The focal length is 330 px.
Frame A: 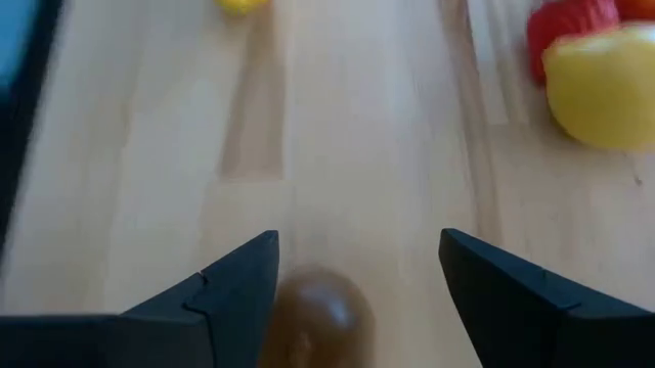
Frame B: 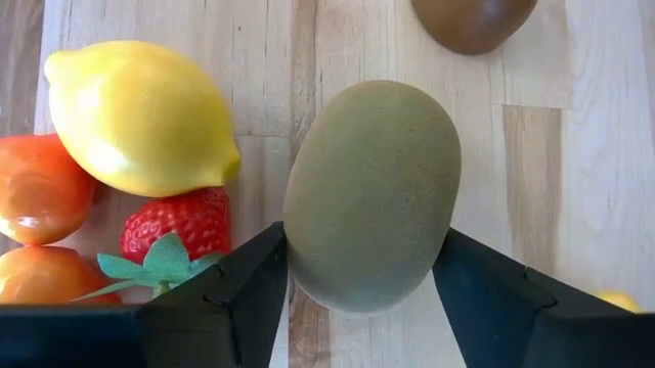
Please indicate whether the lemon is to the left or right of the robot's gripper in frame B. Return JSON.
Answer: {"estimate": "left"}
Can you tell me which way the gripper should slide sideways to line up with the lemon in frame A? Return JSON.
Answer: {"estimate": "right"}
